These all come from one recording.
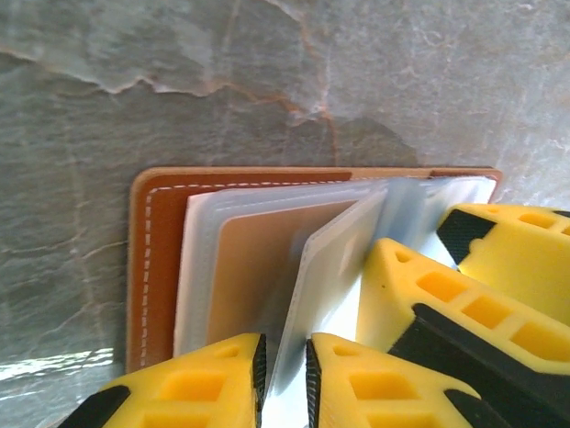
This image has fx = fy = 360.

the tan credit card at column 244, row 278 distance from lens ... 0.088 metres
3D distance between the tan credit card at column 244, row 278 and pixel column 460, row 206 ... 0.096 metres
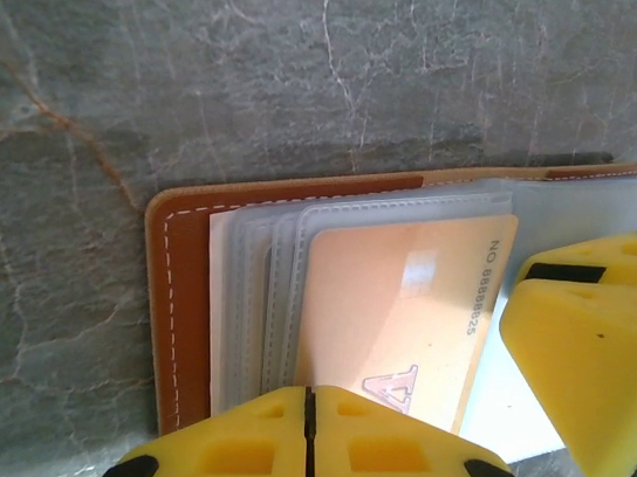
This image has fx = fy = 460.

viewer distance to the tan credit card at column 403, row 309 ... 0.102 metres
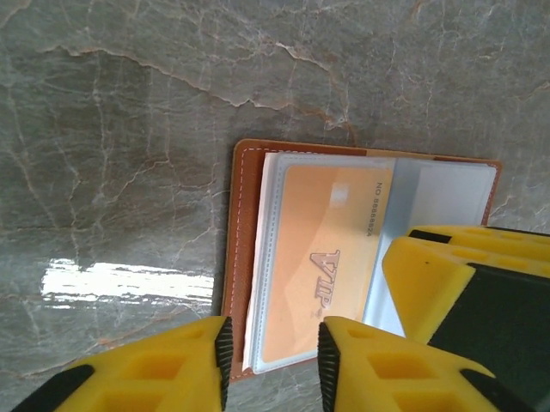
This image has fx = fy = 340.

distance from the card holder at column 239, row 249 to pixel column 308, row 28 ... 0.084 metres
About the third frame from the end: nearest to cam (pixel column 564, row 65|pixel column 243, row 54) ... pixel column 243, row 54
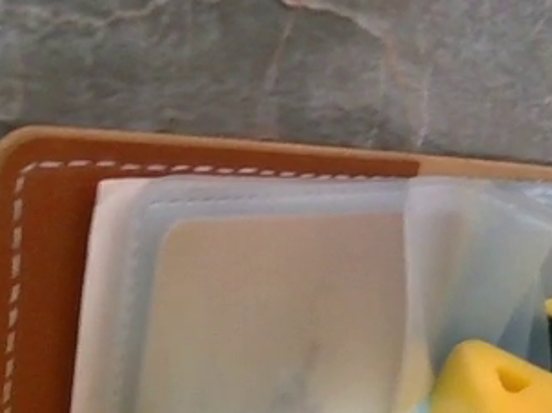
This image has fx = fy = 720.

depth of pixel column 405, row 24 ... 0.096 metres
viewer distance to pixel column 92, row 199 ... 0.077 metres
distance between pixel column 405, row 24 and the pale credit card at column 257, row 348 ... 0.047 metres
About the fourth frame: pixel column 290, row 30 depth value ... 0.087 metres
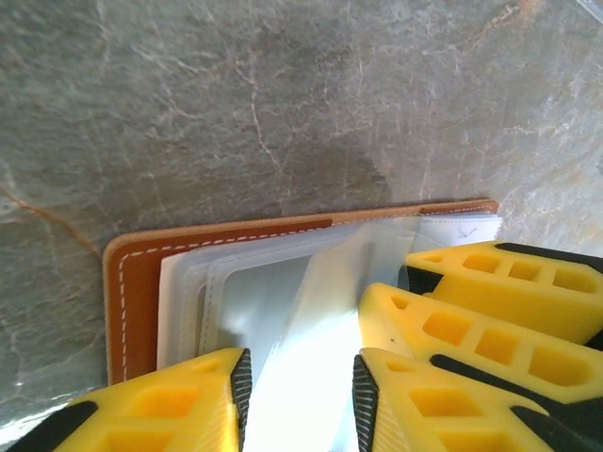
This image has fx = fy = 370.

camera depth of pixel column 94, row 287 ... 0.077 metres
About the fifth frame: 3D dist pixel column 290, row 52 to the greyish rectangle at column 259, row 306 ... 0.064 metres
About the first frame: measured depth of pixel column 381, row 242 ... 0.112 metres
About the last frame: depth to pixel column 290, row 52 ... 0.079 metres
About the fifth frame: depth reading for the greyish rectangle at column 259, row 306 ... 0.101 metres
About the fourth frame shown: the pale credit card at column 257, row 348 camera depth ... 0.094 metres
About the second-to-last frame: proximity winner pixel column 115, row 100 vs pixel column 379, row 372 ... pixel column 115, row 100
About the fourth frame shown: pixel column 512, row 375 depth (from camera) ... 0.107 metres
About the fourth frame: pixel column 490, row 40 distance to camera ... 0.106 metres
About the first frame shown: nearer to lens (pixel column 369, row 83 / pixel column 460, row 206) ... pixel column 369, row 83
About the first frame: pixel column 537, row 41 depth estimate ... 0.132 metres
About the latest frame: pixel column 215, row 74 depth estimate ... 0.072 metres
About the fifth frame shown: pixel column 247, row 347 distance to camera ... 0.094 metres
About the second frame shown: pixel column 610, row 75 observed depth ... 0.131 metres
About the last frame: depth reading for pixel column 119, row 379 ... 0.087 metres
